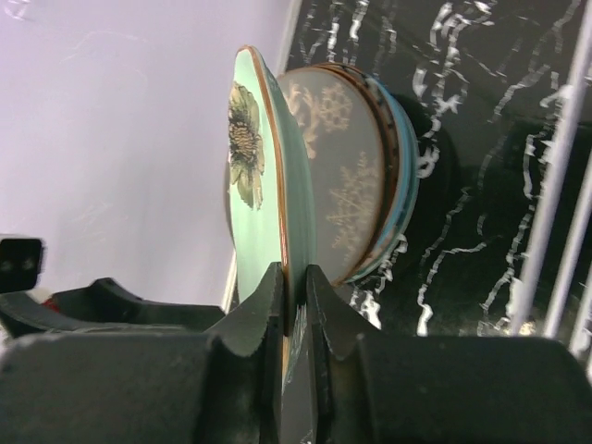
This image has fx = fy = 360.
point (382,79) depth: 35.3 centimetres
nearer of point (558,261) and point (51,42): point (558,261)
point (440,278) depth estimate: 29.3 centimetres
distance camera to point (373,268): 31.5 centimetres
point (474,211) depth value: 27.6 centimetres
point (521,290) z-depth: 24.8 centimetres
